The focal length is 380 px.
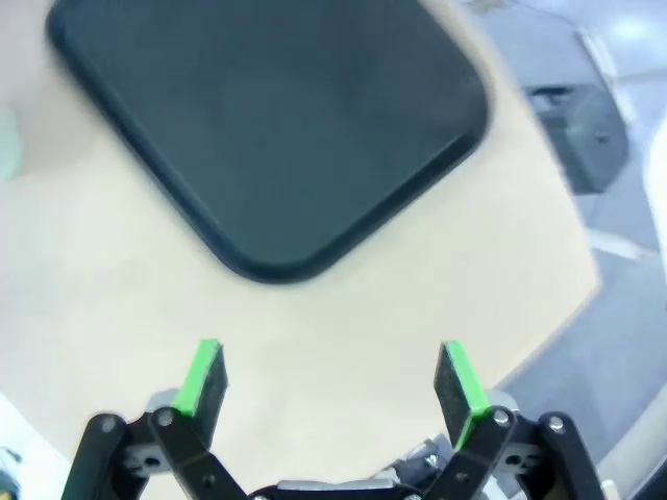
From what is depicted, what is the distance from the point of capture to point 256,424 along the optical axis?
324 millimetres

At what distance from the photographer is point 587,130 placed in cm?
83.4

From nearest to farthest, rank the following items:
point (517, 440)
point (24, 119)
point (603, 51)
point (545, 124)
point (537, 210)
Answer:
point (517, 440)
point (24, 119)
point (537, 210)
point (545, 124)
point (603, 51)

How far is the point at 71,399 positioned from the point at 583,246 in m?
0.553

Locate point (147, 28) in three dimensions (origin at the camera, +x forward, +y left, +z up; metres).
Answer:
(0.230, 0.147, 0.182)

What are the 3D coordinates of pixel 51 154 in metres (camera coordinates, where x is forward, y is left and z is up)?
(0.238, 0.233, 0.087)

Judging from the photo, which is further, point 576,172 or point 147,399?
point 576,172

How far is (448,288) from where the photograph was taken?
326mm

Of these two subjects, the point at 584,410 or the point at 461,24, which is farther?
the point at 584,410

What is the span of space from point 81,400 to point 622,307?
216.9cm

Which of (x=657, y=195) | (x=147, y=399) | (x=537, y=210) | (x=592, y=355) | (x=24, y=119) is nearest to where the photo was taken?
(x=24, y=119)

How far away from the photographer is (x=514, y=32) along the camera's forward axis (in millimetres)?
1152

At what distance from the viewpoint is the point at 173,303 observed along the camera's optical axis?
285 millimetres

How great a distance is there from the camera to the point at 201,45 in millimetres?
242

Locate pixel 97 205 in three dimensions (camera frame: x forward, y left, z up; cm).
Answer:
(25.6, 18.9, 4.3)

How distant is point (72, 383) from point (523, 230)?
0.457 m

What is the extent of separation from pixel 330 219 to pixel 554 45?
154.3 cm

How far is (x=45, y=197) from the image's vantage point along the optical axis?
244 mm

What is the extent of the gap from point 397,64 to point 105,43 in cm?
23.8

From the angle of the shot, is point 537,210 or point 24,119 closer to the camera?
point 24,119

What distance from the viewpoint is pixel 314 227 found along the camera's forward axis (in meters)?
0.288

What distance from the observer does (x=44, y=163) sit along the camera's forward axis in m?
0.238

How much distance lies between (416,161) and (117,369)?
31.4 cm
